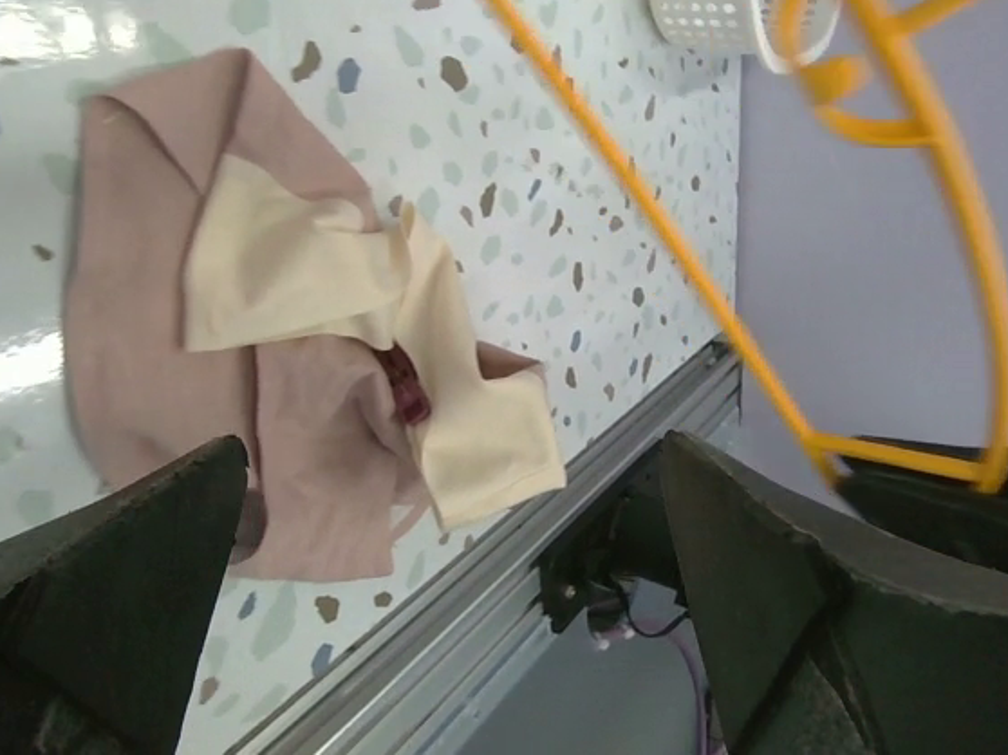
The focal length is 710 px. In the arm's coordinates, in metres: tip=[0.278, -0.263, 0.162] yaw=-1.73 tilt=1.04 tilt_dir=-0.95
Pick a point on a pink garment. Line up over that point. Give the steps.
Pink garment: pixel (308, 403)
Where the gripper would land: (123, 343)
Gap right in the picture ~ 0.067 m
Gap up in the picture ~ -0.035 m
Picture right, in the arm's axes = (cos(yaw), sin(yaw)) = (cos(-1.73), sin(-1.73)) = (-0.159, -0.987)
Picture up, in the arm's axes = (-sin(yaw), cos(yaw)) = (0.987, -0.159)
Move = gap right * picture right + gap up * picture up = 0.067 * (-0.159, -0.987) + (-0.035) * (0.987, -0.159) = (-0.045, -0.061) m
New position = tip + move = (0.278, -0.263) + (-0.045, -0.061) = (0.233, -0.324) m
Length of the move = sqrt((-0.045)**2 + (-0.061)**2) = 0.076 m
Lined up already (within 0.02 m)? 0.076 >= 0.02, so no
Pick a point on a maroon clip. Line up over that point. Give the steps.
Maroon clip: pixel (412, 403)
Where the gripper would land: (123, 343)
Gap right in the picture ~ 0.105 m
Gap up in the picture ~ -0.039 m
Picture right, in the arm's axes = (cos(yaw), sin(yaw)) = (cos(-1.73), sin(-1.73)) = (-0.159, -0.987)
Picture up, in the arm's axes = (-sin(yaw), cos(yaw)) = (0.987, -0.159)
Move = gap right * picture right + gap up * picture up = 0.105 * (-0.159, -0.987) + (-0.039) * (0.987, -0.159) = (-0.055, -0.097) m
New position = tip + move = (0.278, -0.263) + (-0.055, -0.097) = (0.223, -0.360) m
Length of the move = sqrt((-0.055)**2 + (-0.097)**2) = 0.112 m
Lined up already (within 0.02 m)? 0.112 >= 0.02, so no
